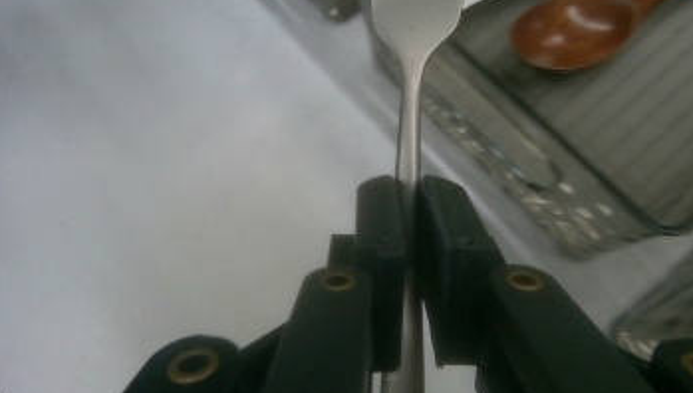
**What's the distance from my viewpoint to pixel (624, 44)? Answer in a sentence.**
Pixel (624, 44) lies at roughly 20.9 centimeters from the camera.

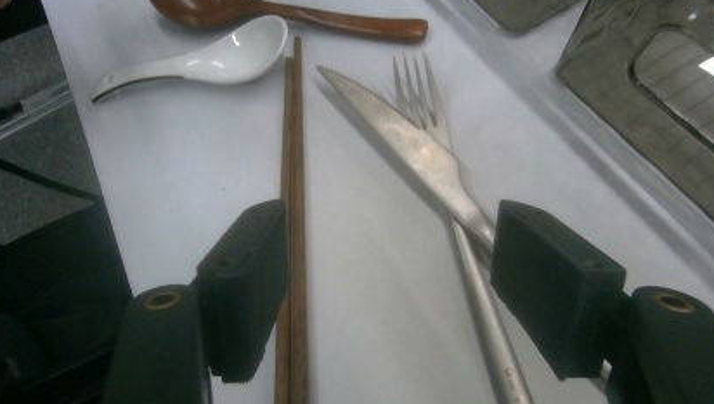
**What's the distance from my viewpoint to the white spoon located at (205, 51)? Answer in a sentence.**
The white spoon located at (205, 51) lies at roughly 23.0 centimeters from the camera.

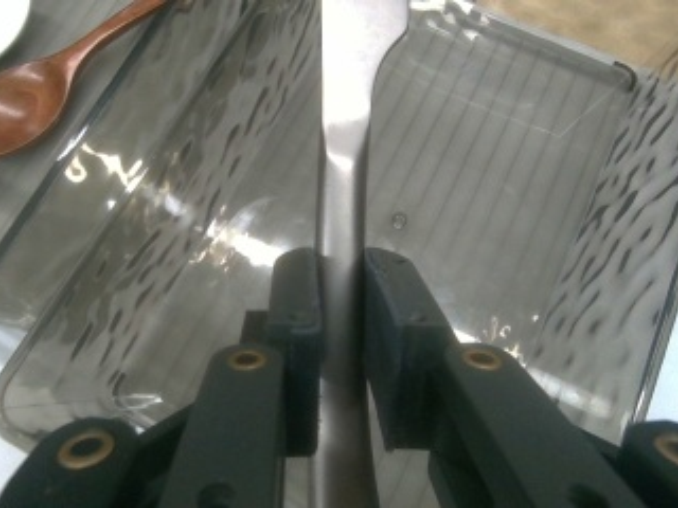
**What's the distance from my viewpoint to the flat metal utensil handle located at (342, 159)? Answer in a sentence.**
The flat metal utensil handle located at (342, 159) lies at roughly 9.6 centimeters from the camera.

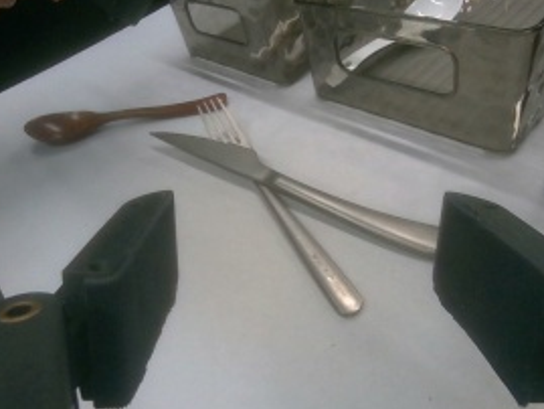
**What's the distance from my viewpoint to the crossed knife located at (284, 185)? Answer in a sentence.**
The crossed knife located at (284, 185) lies at roughly 26.5 centimeters from the camera.

